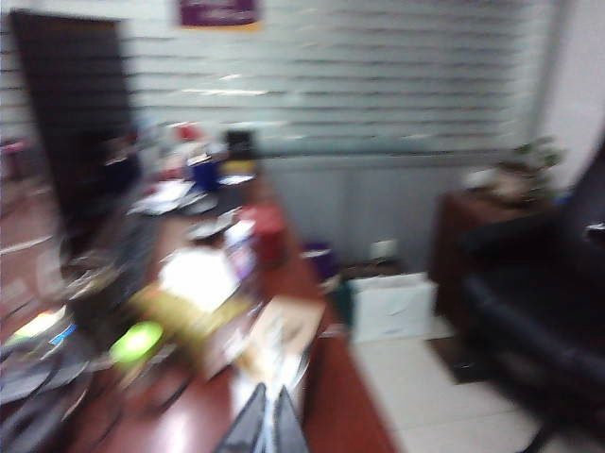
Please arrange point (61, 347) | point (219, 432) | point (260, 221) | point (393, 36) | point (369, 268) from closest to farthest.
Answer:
point (219, 432)
point (61, 347)
point (260, 221)
point (393, 36)
point (369, 268)

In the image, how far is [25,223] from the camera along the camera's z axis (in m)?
1.227

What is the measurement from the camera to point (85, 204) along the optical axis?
76.3 centimetres

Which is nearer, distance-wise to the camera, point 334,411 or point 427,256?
point 334,411

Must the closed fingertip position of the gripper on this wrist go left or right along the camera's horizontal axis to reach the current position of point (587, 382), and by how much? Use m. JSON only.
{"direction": "right", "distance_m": 0.702}

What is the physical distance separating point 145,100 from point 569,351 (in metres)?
1.634

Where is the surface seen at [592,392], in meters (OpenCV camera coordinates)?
(0.705, 0.413, 1.075)

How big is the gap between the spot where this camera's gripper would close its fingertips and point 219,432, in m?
0.558

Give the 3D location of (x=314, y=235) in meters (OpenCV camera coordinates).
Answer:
(0.017, 0.035, 1.890)

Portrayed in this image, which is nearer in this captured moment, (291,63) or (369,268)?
(291,63)

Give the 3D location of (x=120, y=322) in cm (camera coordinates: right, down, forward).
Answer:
(-31.4, 15.7, 71.2)

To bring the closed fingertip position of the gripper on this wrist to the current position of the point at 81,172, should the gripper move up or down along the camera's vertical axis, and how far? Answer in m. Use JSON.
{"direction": "up", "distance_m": 0.135}

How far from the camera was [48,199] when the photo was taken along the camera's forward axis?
0.661 m

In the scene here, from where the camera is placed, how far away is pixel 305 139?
1757 millimetres

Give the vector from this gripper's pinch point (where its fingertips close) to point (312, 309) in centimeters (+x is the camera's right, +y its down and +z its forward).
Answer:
(1.2, 9.3, 59.5)

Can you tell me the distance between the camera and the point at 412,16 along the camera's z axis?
5.250 ft

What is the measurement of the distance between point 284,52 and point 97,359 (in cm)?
129.7

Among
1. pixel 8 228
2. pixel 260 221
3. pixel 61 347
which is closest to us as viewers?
pixel 61 347

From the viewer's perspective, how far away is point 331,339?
772 mm

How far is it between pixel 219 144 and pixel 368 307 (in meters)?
0.893

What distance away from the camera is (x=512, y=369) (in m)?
1.628

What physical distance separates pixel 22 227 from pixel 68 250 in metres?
0.638

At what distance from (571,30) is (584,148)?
429mm

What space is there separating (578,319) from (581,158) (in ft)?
2.056

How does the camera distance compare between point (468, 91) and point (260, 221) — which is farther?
point (468, 91)

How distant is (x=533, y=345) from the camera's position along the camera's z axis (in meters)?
1.175

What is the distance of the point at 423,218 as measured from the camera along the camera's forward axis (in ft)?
6.174
